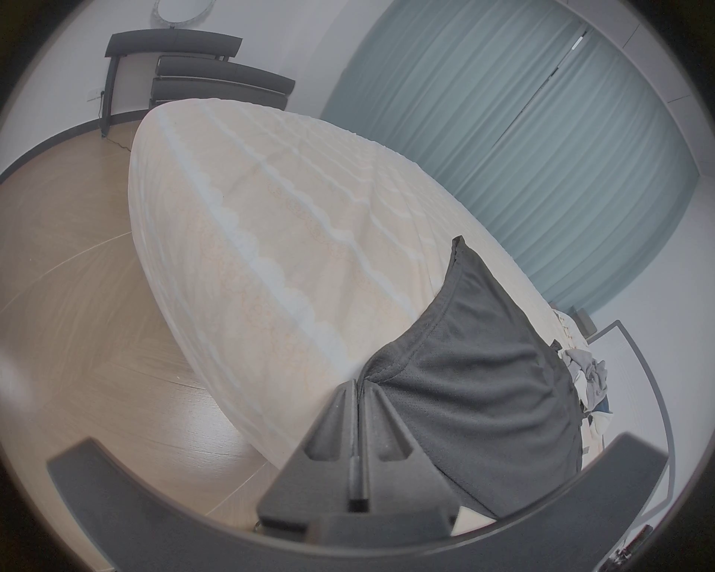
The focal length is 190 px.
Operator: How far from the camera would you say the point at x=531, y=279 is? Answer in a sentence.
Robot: In camera coordinates, the point at x=531, y=279 has a depth of 131.5 centimetres.
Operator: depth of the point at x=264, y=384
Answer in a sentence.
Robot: As far as I can tell, the point at x=264, y=384 is 9.9 centimetres from the camera.
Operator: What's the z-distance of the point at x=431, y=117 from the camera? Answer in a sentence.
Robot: Looking through the camera, the point at x=431, y=117 is about 119.8 centimetres away.
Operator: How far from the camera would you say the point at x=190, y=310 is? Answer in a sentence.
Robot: The range from the camera to the point at x=190, y=310 is 11.5 centimetres.
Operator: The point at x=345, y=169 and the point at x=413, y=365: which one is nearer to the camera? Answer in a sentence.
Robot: Of the point at x=345, y=169 and the point at x=413, y=365, the shallower in depth is the point at x=413, y=365.
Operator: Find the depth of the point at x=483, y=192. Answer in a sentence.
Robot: The point at x=483, y=192 appears at a camera distance of 126.8 centimetres.
